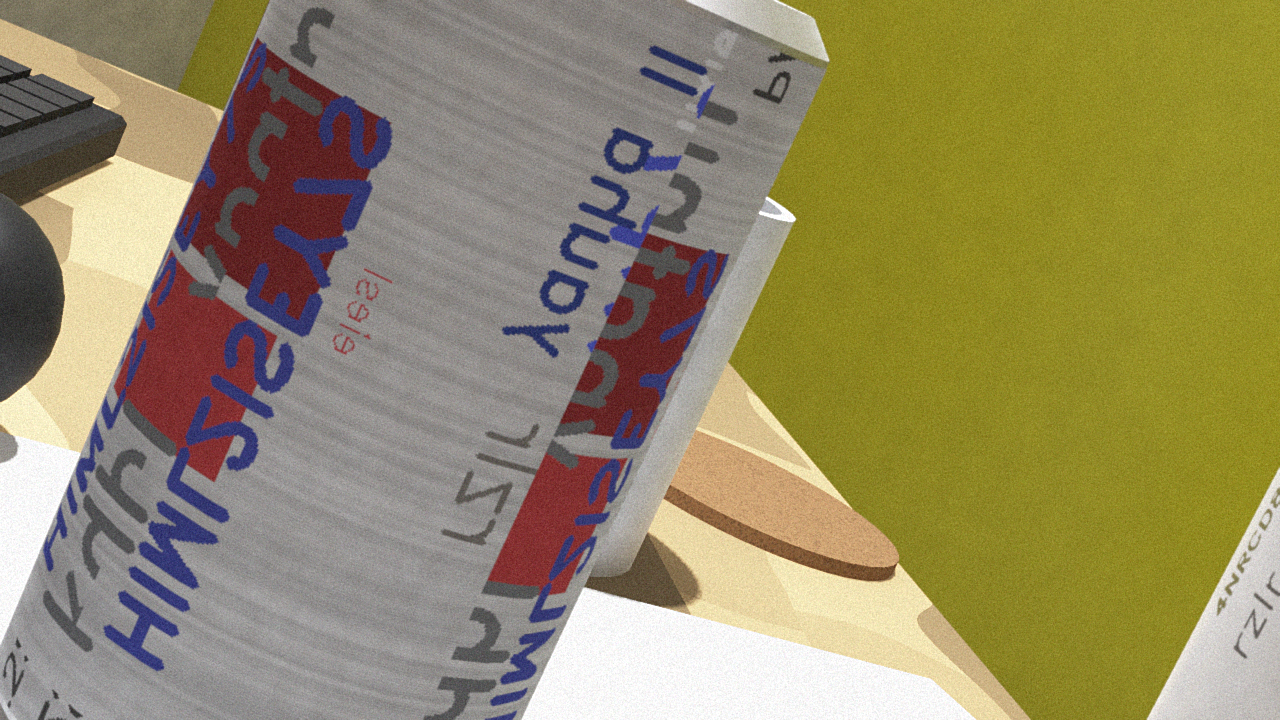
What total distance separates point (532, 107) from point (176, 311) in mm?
52

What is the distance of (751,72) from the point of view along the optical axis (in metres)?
0.25

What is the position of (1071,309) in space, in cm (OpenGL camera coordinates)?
(64.5, 7.6, -330.4)

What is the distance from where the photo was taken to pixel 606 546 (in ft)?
1.48

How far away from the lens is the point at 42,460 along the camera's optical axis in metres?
0.38

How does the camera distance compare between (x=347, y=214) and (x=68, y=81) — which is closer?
(x=347, y=214)

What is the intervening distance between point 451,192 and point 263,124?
27 mm

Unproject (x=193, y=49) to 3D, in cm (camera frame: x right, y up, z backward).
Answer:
(-92.3, 64.2, -456.7)

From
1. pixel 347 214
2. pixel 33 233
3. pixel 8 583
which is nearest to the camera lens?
pixel 347 214

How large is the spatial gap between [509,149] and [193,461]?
2.07 inches

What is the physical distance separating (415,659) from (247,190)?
5.8 cm

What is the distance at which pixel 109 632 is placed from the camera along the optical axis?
0.858ft

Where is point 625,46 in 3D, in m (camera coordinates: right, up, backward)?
(-0.002, 0.035, -0.244)

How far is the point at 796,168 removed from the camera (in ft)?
11.92

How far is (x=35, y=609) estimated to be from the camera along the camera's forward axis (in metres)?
0.27

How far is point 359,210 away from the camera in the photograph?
0.815 feet

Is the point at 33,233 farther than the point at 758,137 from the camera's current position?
Yes

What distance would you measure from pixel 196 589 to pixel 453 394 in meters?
0.04

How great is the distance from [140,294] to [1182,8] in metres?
2.94

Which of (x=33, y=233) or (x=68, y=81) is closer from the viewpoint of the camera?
(x=33, y=233)

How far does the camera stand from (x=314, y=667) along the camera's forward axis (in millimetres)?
257

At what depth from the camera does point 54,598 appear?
0.27 metres

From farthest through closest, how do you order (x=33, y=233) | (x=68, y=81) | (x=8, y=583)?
(x=68, y=81), (x=33, y=233), (x=8, y=583)
